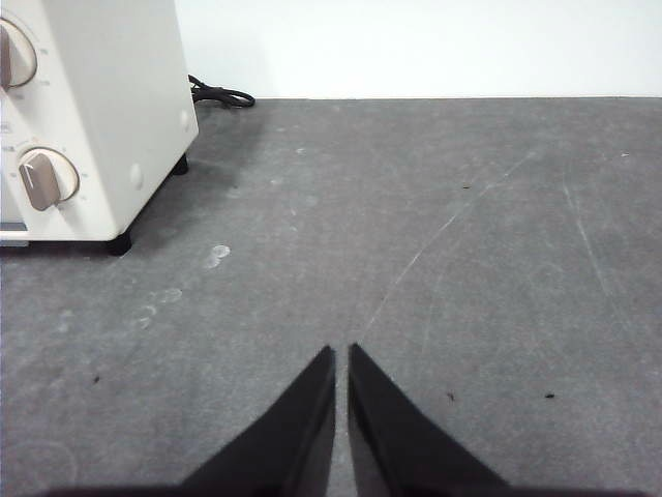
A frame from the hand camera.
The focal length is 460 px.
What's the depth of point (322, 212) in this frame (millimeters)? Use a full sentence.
Looking through the camera, point (322, 212) is about 416 millimeters away.
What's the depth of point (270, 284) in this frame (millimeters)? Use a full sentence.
Looking through the camera, point (270, 284) is about 332 millimeters away.
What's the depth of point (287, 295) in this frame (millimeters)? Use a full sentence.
Looking through the camera, point (287, 295) is about 321 millimeters away.
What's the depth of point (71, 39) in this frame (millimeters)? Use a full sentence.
Looking through the camera, point (71, 39) is about 270 millimeters away.
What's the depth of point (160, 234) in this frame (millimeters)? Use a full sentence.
Looking through the camera, point (160, 234) is about 387 millimeters away.
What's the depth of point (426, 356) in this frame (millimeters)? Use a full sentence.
Looking through the camera, point (426, 356) is about 275 millimeters away.
